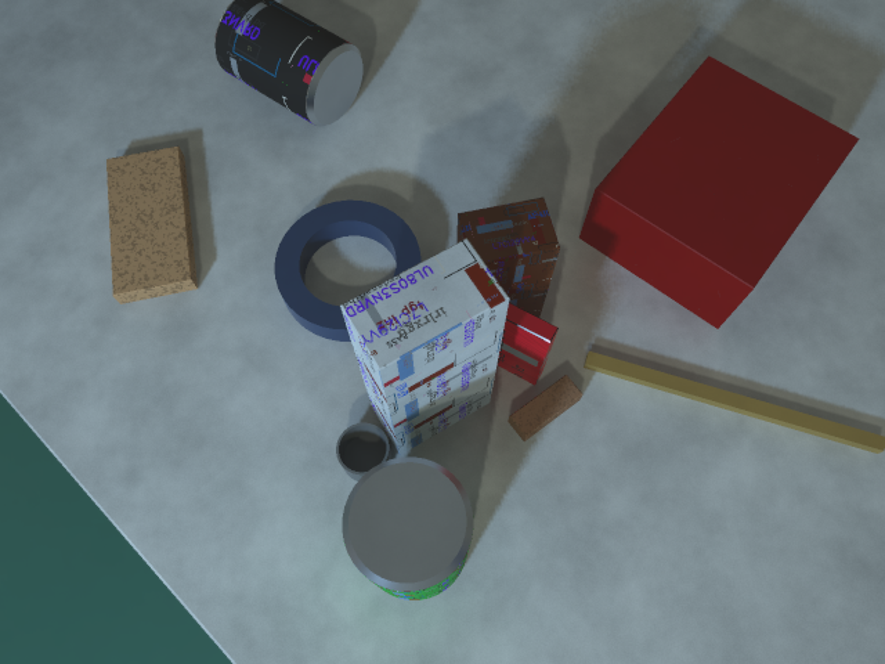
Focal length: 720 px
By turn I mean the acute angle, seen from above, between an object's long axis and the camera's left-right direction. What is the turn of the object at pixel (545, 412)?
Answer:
36 deg
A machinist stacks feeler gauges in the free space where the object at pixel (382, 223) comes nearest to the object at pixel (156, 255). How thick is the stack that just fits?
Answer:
6.6 centimeters
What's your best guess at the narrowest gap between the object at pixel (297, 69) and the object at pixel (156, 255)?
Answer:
8.0 centimeters
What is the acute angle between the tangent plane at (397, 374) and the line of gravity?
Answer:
0 deg
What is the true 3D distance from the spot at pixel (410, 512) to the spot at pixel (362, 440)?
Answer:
13.3 centimeters
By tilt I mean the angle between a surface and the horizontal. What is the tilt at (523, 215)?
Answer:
0 deg
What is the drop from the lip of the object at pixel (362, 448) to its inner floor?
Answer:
2.5 centimeters
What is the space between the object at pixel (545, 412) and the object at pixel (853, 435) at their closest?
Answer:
1.9 centimeters
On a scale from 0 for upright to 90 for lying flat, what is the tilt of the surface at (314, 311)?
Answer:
90 deg
